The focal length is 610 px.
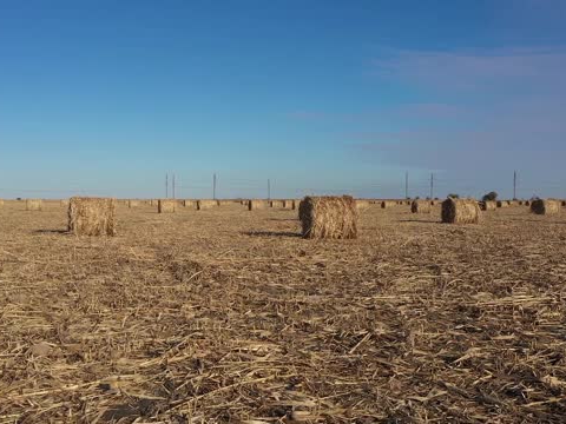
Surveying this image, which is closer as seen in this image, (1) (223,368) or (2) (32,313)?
(1) (223,368)

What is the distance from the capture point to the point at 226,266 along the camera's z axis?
9473mm

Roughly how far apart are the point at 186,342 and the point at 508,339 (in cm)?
263

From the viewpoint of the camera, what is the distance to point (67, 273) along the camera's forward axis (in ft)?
28.1

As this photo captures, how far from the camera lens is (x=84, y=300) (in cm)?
644

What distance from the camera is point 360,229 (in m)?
20.3

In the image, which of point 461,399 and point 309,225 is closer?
point 461,399

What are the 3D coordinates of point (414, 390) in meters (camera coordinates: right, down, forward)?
(0.81, 1.11, 3.81)

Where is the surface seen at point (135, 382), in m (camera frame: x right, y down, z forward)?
(-0.97, 1.11, 3.91)

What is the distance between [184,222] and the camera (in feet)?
85.2

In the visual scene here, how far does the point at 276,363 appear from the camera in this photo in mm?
4371

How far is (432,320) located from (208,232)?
504 inches

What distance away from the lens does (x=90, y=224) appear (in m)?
17.0

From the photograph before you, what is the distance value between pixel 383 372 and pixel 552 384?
3.42ft

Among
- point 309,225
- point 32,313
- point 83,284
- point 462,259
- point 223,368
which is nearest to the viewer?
point 223,368

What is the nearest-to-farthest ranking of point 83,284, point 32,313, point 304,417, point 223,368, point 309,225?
point 304,417 → point 223,368 → point 32,313 → point 83,284 → point 309,225

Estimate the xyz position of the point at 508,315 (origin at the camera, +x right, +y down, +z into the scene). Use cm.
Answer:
(219, 100, 602)

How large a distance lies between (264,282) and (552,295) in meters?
3.41

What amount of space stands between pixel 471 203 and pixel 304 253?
52.1 feet

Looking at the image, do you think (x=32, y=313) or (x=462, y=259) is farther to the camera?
(x=462, y=259)

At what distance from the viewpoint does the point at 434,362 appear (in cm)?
441

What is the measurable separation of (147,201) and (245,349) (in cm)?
7146

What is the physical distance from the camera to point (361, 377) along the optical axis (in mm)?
4059
